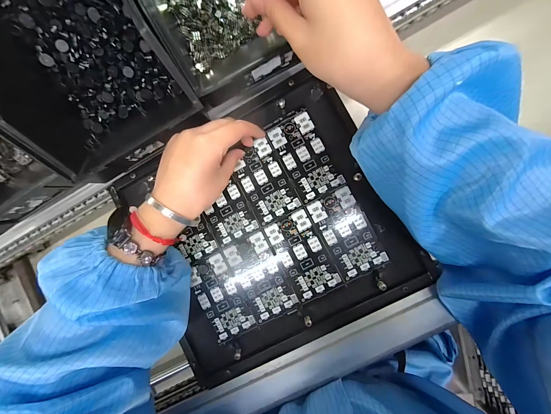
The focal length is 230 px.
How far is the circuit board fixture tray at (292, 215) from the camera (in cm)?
27.6
